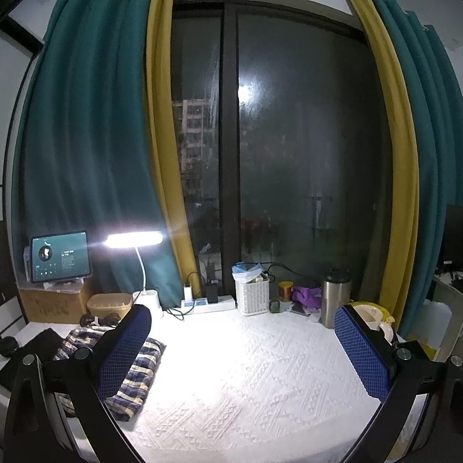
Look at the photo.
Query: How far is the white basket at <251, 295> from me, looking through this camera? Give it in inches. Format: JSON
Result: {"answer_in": 27.2}
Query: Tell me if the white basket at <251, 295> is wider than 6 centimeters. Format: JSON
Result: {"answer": true}
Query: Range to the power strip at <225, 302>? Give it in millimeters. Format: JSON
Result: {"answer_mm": 746}
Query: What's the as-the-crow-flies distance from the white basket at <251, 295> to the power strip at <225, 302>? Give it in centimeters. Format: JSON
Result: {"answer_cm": 11.1}
